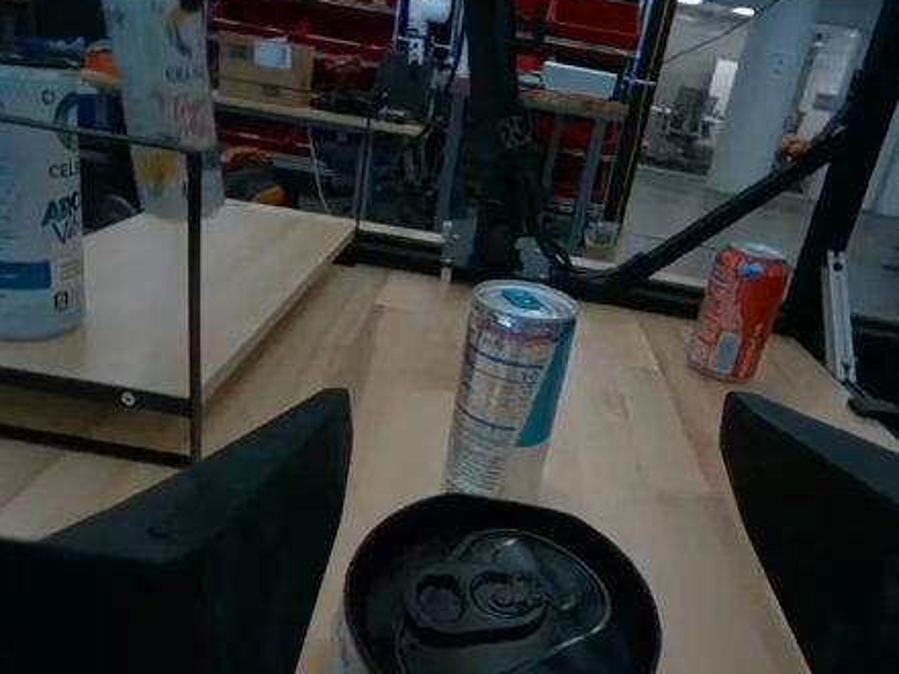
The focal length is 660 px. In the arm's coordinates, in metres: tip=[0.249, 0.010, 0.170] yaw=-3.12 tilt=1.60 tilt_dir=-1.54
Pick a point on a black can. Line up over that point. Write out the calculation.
Black can: pixel (491, 589)
Going straight down, the gripper lands at: (520, 574)
Offset right in the image ≈ -0.005 m
Offset up in the image ≈ -0.003 m
Image right, in the arm's axes = (cos(yaw), sin(yaw)) = (cos(-3.12), sin(-3.12)) = (-1.000, -0.022)
Image up, in the arm's axes = (-sin(yaw), cos(yaw)) = (0.022, -1.000)
Move = offset right * image right + offset up * image up = -0.005 * (-1.000, -0.022) + (-0.003) * (0.022, -1.000) = (0.005, 0.003) m
New position = tip + move = (0.249, 0.010) + (0.005, 0.003) = (0.254, 0.013) m
Length of the move = sqrt(0.005^2 + 0.003^2) = 0.006 m
Lined up before moving (within 0.02 m)? 0.006 < 0.02, so yes
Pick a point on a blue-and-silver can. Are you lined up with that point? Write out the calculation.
Blue-and-silver can: pixel (522, 313)
Going straight down, the gripper lands at: (520, 574)
Offset right in the image ≈ 0.010 m
Offset up in the image ≈ 0.194 m
Image right, in the arm's axes = (cos(yaw), sin(yaw)) = (cos(-3.12), sin(-3.12)) = (-1.000, -0.022)
Image up, in the arm's axes = (-sin(yaw), cos(yaw)) = (0.022, -1.000)
Move = offset right * image right + offset up * image up = 0.010 * (-1.000, -0.022) + 0.194 * (0.022, -1.000) = (-0.006, -0.194) m
New position = tip + move = (0.249, 0.010) + (-0.006, -0.194) = (0.243, -0.184) m
Length of the move = sqrt((-0.006)^2 + (-0.194)^2) = 0.194 m
Lined up (within 0.02 m)? 0.194 >= 0.02, so no
